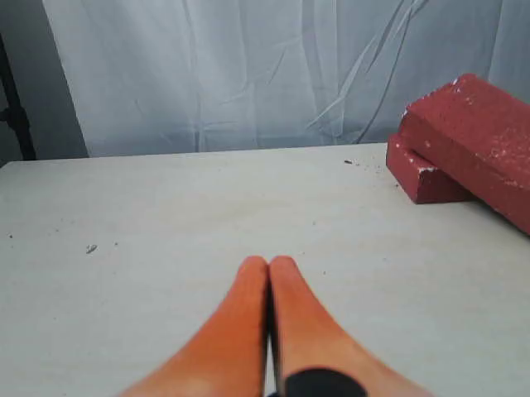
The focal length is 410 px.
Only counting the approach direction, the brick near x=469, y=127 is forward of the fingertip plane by 14.4 in.
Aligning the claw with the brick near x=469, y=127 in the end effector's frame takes 9.3 in to the right and 1.5 in down.
